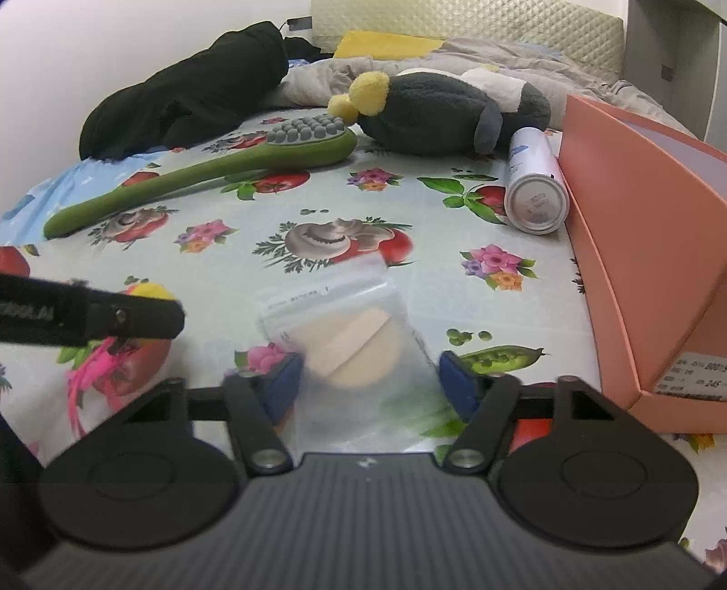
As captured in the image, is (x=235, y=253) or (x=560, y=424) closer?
(x=560, y=424)

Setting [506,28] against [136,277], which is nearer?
[136,277]

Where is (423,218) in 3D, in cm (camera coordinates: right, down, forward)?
(5.0, -6.0, 30.2)

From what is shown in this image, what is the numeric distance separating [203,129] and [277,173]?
10.83 inches

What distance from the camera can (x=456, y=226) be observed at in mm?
290

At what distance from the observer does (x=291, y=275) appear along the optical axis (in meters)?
0.239

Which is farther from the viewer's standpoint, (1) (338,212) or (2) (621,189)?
(1) (338,212)

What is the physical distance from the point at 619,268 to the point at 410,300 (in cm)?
13.7

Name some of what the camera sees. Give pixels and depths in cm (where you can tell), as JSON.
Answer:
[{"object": "flowered tablecloth", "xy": [409, 218], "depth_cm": 30.0}, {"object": "green soft brush", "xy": [205, 173], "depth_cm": 36.6}, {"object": "grey plush toy", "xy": [436, 114], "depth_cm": 33.5}, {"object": "white spray can", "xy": [536, 191], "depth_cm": 26.0}, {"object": "clear zip bag", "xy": [346, 336]}]

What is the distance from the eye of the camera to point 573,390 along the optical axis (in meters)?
0.081

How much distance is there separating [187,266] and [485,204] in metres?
0.287

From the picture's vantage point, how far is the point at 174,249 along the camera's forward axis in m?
0.271

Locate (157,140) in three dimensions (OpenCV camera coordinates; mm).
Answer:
(-416, -283, 528)

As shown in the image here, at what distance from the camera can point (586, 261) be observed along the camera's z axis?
219 millimetres

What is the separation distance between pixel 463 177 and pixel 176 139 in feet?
1.663

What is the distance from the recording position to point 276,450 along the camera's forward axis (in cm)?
6.4

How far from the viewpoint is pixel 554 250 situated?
262 mm

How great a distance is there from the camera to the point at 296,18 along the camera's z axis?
1661 millimetres
